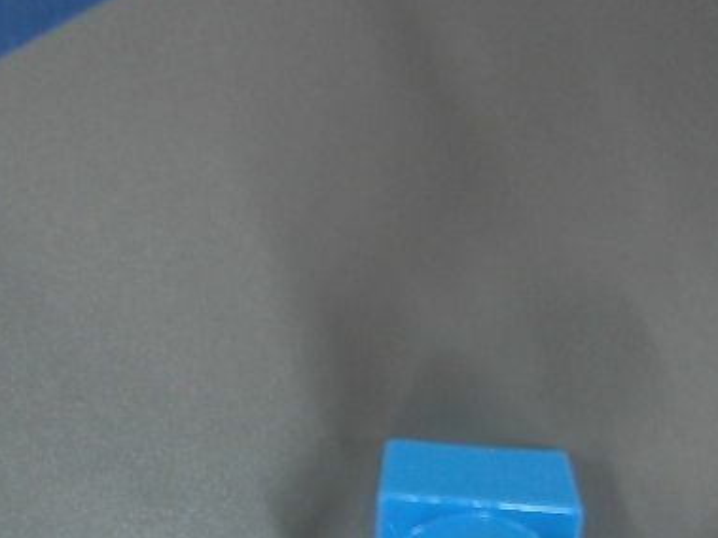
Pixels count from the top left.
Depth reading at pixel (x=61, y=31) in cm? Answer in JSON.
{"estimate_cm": 14.3}
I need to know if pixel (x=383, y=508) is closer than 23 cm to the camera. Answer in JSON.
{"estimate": true}
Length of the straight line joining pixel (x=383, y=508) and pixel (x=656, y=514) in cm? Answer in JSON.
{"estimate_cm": 5.2}
